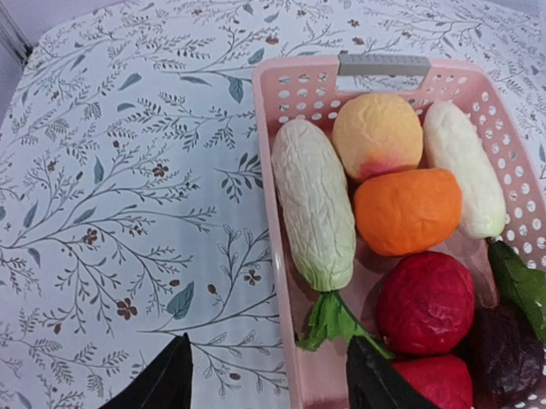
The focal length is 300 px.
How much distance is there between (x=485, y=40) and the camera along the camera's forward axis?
341 mm

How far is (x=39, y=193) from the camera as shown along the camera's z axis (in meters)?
0.252

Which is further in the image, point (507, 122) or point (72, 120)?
point (72, 120)

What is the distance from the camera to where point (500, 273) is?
0.594ft

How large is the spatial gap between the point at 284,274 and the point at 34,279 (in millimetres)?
253

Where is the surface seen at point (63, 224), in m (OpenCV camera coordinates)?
(-0.204, 0.020, 0.241)

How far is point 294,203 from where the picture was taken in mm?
201

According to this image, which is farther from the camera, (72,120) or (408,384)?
(72,120)

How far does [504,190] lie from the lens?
7.91 inches

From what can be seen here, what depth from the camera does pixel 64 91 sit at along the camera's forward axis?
0.986 feet

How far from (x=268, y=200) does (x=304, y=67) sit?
107mm

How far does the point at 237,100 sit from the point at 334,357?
9.77 inches

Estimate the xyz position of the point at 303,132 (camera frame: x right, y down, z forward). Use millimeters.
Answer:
(22, -53, 214)

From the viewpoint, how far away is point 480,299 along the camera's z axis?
0.706ft

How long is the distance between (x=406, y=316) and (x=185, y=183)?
0.203 m

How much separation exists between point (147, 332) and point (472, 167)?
0.291 m

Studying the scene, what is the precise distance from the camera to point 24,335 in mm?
201

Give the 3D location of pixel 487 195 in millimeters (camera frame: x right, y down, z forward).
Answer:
(166, -6, 190)

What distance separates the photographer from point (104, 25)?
0.345 metres

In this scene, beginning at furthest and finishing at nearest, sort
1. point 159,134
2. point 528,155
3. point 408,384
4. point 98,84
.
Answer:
point 98,84, point 159,134, point 528,155, point 408,384

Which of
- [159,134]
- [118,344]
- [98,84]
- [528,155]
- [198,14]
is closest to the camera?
[528,155]

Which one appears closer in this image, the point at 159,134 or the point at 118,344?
the point at 118,344

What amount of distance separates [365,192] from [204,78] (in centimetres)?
21.4
